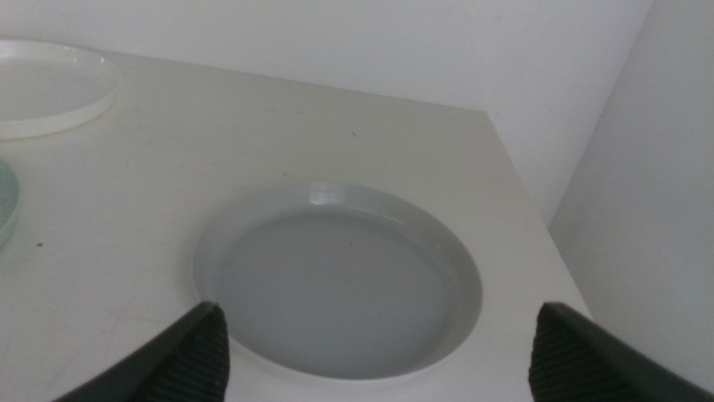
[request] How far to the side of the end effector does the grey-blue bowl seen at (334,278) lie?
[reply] left: 2.3 centimeters
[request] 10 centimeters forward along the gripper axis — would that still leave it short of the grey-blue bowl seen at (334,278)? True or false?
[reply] true
